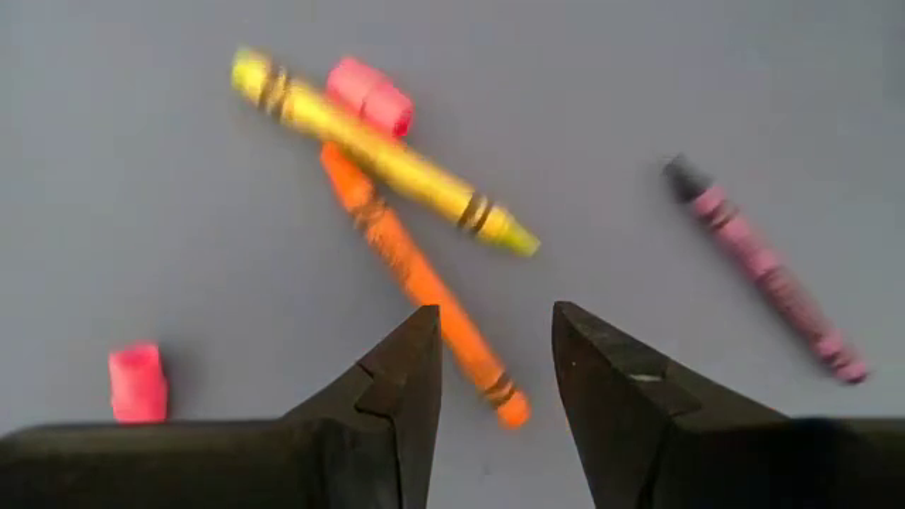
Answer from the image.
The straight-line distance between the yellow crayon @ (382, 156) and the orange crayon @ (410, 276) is 1.3 inches.
